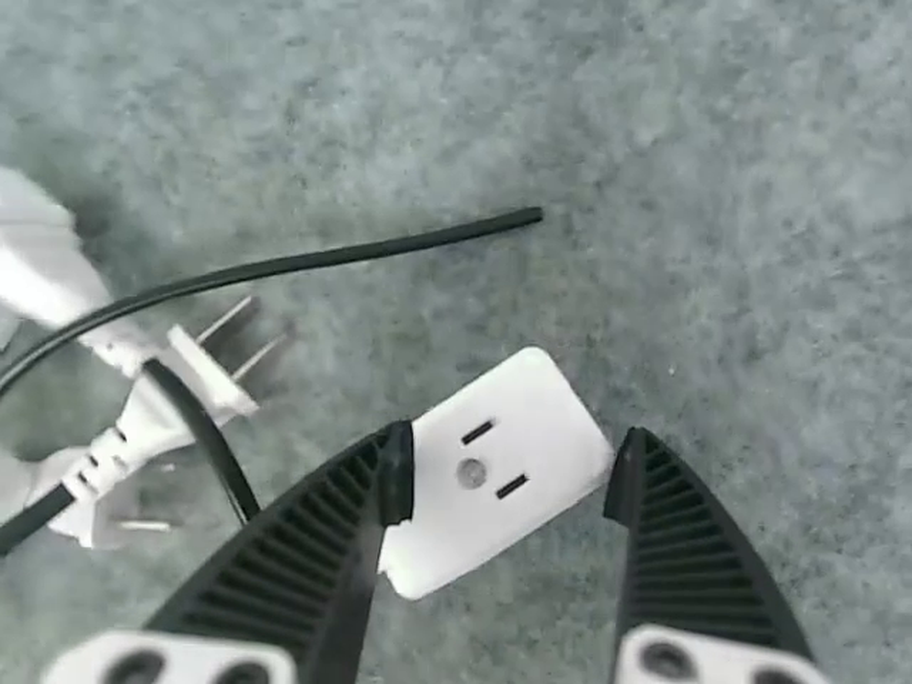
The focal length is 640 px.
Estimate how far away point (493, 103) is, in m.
0.148
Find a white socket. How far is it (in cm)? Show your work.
Position in the image: (492, 485)
Opposite edges: (430, 411), (517, 541)
Size in pixels = sqrt((517 - 430)^2 + (541 - 411)^2) = 156 px
Real size: about 3.0 cm
Distance from the camera = focal length * real size / size in pixels = 640 * 3.0 / 156 = 12.3 cm
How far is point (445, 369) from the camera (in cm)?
14.5
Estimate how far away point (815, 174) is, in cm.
14.0
